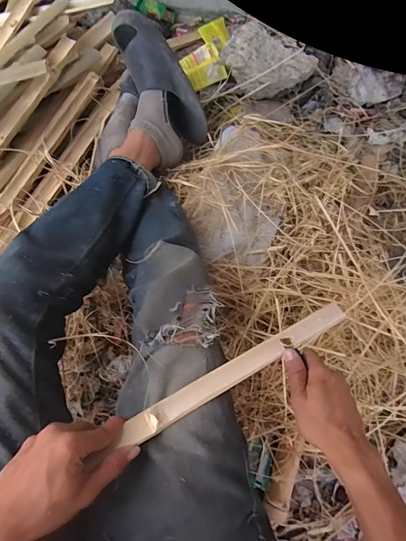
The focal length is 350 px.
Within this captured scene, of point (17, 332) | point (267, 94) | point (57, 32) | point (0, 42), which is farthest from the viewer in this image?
point (267, 94)

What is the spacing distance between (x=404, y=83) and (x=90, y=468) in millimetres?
1217

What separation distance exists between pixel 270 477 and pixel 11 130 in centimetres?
83.6

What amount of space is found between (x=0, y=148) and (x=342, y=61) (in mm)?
883

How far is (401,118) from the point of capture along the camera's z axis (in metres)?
0.961

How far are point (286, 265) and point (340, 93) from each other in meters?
0.598

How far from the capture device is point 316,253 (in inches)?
27.73

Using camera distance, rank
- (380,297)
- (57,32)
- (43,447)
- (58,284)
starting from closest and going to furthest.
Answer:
(43,447) → (58,284) → (380,297) → (57,32)

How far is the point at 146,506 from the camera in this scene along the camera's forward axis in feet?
1.231

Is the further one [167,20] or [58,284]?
[167,20]

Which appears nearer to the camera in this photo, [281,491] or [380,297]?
[281,491]

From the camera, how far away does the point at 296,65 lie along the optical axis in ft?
2.915

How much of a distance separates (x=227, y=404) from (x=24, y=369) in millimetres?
251

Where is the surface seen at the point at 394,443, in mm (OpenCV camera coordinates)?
(355, 321, 649)

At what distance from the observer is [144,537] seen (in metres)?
0.363

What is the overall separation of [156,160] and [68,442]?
54.2 cm

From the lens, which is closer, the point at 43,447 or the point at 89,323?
the point at 43,447

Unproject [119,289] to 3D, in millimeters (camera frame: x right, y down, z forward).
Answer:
(-169, 39, 706)

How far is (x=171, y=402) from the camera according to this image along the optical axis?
420mm

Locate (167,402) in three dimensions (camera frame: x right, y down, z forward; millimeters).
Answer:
(-43, 159, 419)

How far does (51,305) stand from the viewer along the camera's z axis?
18.20 inches

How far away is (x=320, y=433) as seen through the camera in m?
0.400

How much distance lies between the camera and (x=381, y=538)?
34.0cm
